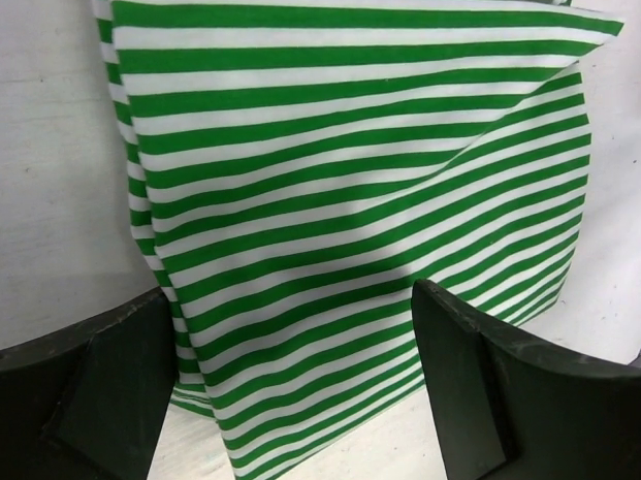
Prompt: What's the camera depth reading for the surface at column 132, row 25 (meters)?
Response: ~0.092 m

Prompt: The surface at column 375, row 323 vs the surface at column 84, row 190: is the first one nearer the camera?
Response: no

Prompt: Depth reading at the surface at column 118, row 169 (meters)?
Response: ~0.122 m

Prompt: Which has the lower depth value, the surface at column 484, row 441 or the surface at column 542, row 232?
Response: the surface at column 484, row 441

